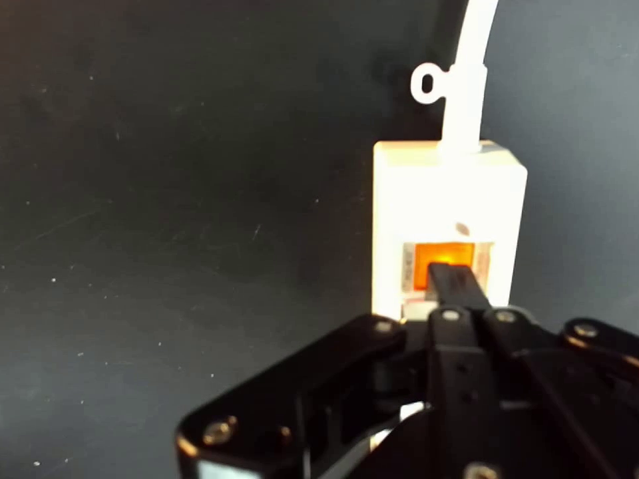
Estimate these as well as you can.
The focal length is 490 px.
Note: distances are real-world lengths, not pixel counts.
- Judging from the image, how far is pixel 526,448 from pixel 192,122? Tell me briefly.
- Estimated: 17.0 cm.
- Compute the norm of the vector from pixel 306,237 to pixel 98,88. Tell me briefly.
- Estimated: 10.0 cm.
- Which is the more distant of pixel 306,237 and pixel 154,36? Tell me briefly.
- I'd go with pixel 306,237.
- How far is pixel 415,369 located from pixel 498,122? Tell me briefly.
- Roughly 12.0 cm in a straight line.
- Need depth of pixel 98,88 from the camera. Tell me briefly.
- The depth is 19.8 cm.
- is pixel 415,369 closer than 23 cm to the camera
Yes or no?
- yes
